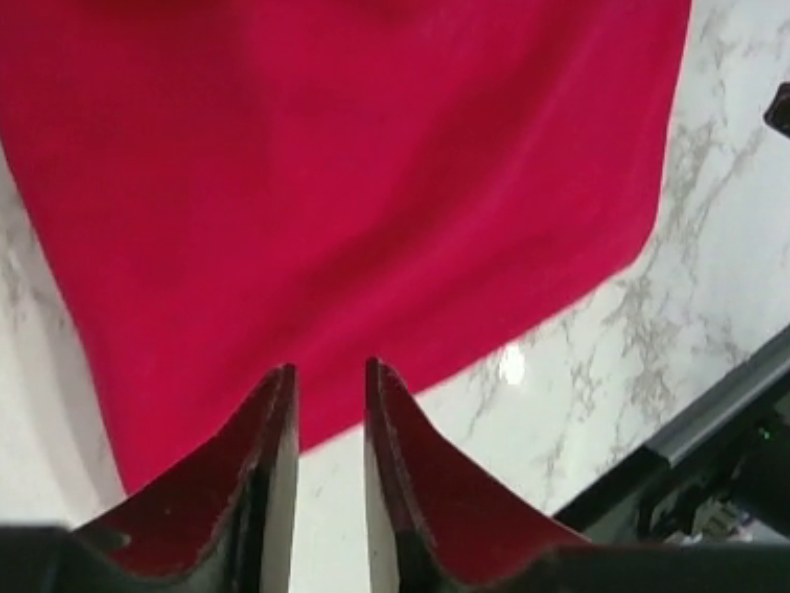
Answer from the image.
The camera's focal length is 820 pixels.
<question>find the forward offset of the red cloth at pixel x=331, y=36 from the fingertips along the approach axis
(A) 3.5 inches
(B) 2.0 inches
(C) 10.4 inches
(D) 6.0 inches</question>
<answer>A</answer>
